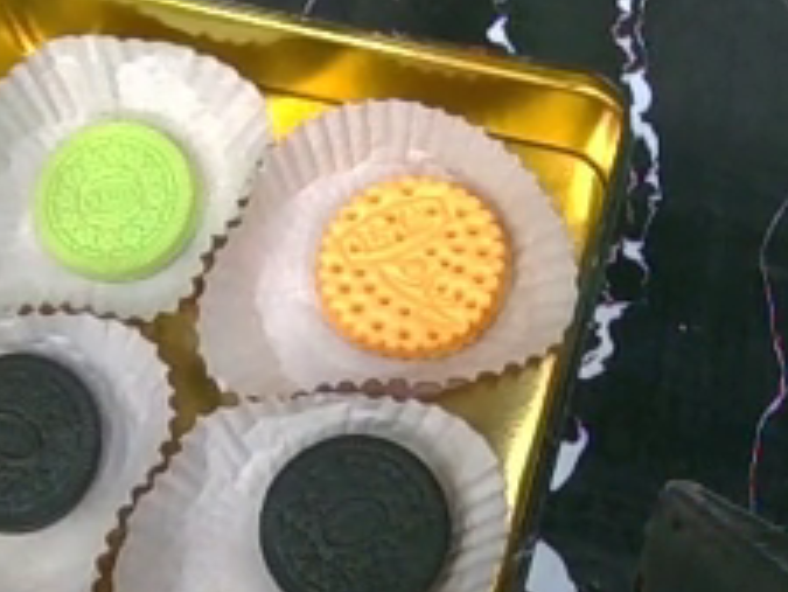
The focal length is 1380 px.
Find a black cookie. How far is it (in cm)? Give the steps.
Location: (358, 530)
Opposite edges: (271, 572), (440, 487)
Apparent size = √((440 − 271)² + (572 − 487)²) = 189 px
Real size ≈ 4.5 cm
Distance from the camera = focal length × real size ÷ apparent size = 1380 × 4.5 ÷ 189 = 32.9 cm
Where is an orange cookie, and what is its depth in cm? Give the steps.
Location: (415, 260)
Opposite edges: (316, 267), (509, 267)
Apparent size = 509 − 316 = 193 px
Real size ≈ 4.8 cm
Distance from the camera = focal length × real size ÷ apparent size = 1380 × 4.8 ÷ 193 = 34.3 cm
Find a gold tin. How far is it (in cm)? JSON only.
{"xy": [562, 120], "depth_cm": 33.4}
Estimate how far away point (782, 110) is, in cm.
36.0
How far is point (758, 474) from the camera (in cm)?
33.6
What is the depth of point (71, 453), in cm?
34.4
